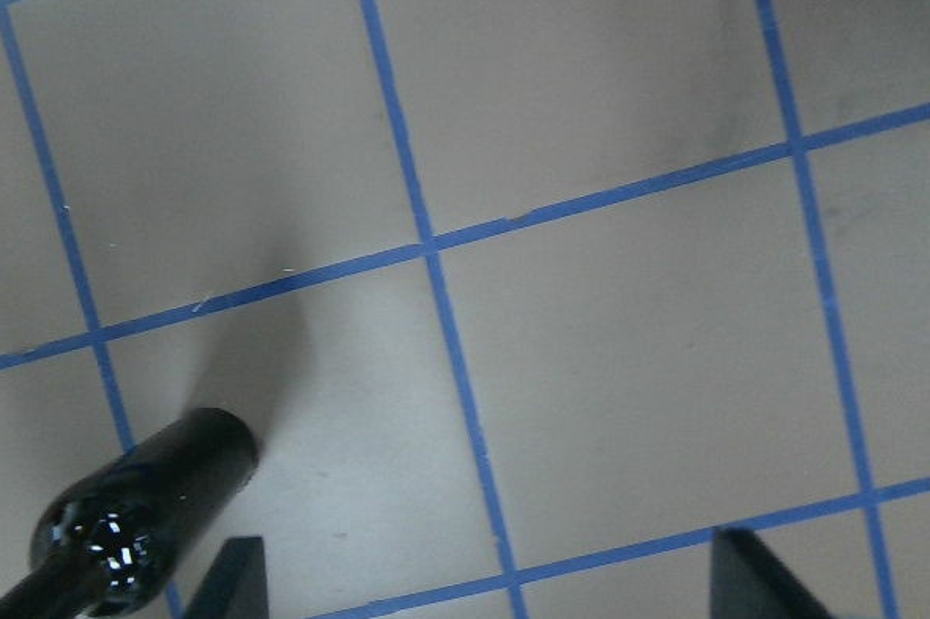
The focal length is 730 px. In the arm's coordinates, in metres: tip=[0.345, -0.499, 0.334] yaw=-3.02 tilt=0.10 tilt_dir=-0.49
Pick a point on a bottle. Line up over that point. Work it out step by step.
Bottle: at (112, 539)
Where the gripper would land: (489, 346)
Offset right in the picture ~ -0.175 m
Offset up in the picture ~ -0.067 m
Picture right, in the arm's axes = (cos(yaw), sin(yaw)) = (cos(-3.02), sin(-3.02)) = (-0.993, -0.121)
Picture up, in the arm's axes = (-sin(yaw), cos(yaw)) = (0.121, -0.993)
Move = offset right * picture right + offset up * picture up = -0.175 * (-0.993, -0.121) + (-0.067) * (0.121, -0.993) = (0.166, 0.088) m
Goal = tip + move = (0.345, -0.499) + (0.166, 0.088) = (0.511, -0.411) m
Distance to move = sqrt(0.166**2 + 0.088**2) = 0.188 m
Lined up before moving (within 0.02 m)? 0.188 >= 0.02, so no
